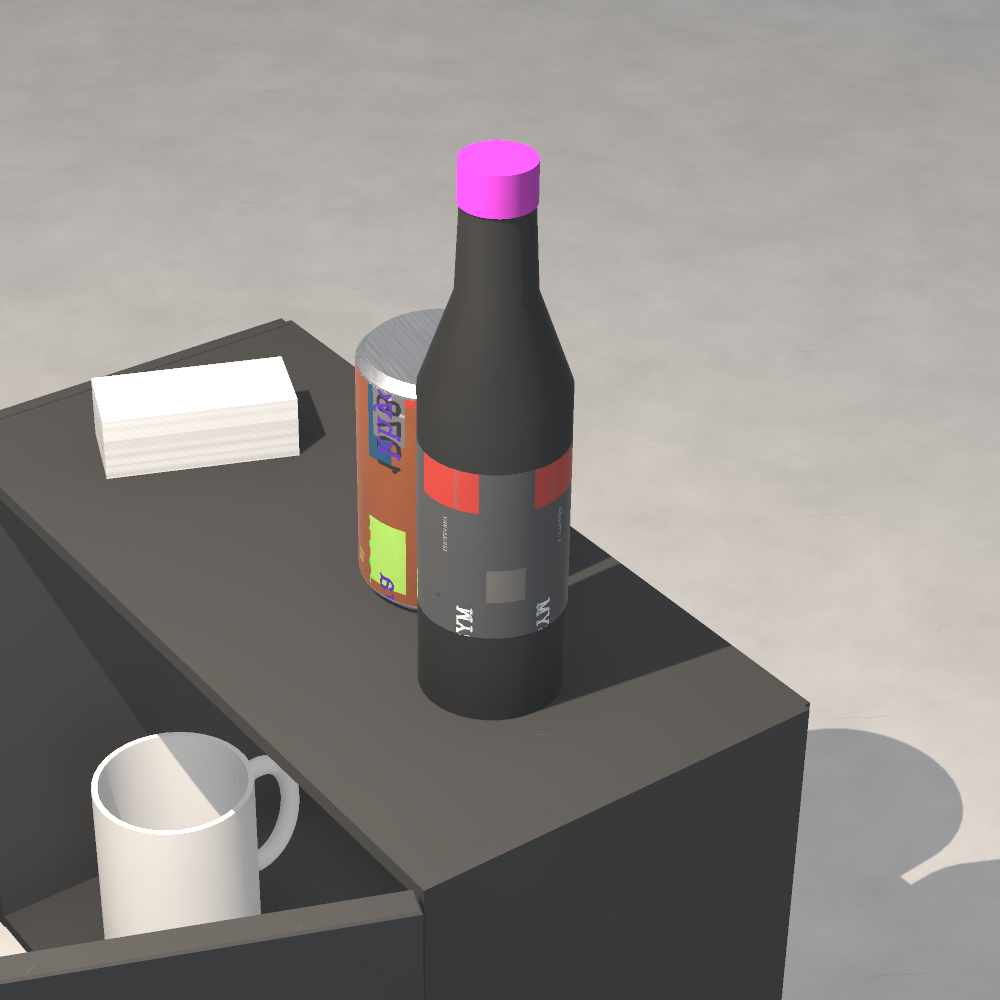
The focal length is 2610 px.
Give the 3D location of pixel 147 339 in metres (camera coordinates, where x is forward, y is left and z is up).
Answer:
(1.909, 0.257, 0.117)

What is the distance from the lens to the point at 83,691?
52.61 inches

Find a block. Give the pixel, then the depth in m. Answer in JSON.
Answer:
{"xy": [195, 417], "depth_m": 1.180}

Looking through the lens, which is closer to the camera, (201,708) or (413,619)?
(413,619)

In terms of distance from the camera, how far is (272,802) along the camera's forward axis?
145.6 cm

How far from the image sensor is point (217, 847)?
1287 millimetres

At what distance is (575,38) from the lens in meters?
2.390

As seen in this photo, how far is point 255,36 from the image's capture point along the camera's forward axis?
7.823ft

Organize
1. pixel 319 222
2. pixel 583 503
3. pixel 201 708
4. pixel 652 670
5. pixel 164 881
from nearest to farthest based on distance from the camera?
pixel 652 670 < pixel 164 881 < pixel 201 708 < pixel 583 503 < pixel 319 222

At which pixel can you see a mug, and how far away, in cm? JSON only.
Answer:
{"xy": [189, 859], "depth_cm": 128.2}

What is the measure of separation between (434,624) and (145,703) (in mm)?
380

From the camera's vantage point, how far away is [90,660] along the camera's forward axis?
4.362 feet

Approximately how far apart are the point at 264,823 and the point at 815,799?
31.0 cm

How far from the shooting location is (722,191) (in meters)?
2.127

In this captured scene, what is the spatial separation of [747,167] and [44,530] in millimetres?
1131

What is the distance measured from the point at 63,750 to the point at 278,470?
0.797ft

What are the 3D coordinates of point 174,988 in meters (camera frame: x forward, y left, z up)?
(0.932, 0.116, -0.174)

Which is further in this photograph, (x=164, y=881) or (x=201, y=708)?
(x=201, y=708)

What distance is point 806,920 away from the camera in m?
1.390
